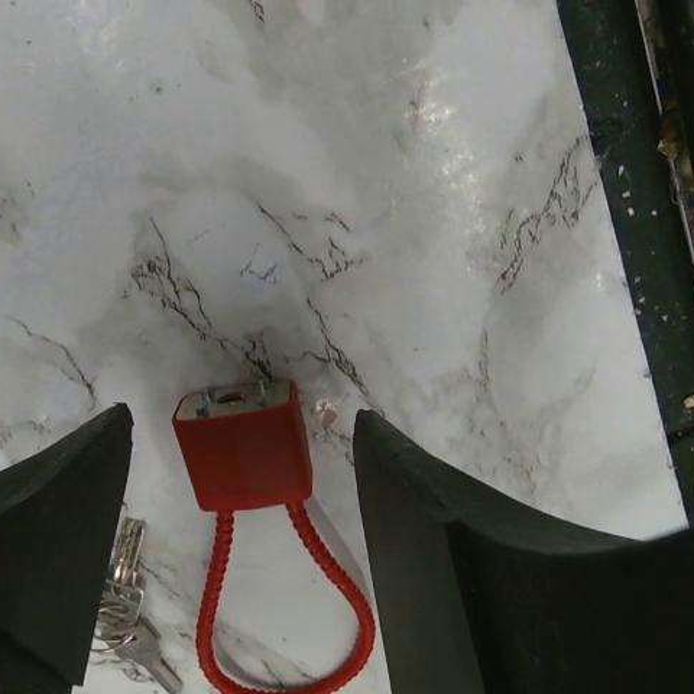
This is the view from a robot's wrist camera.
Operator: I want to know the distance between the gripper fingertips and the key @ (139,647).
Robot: Around 11.4 centimeters to the key @ (139,647).
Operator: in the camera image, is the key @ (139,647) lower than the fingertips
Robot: Yes.
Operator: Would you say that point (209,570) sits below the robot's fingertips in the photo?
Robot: Yes.
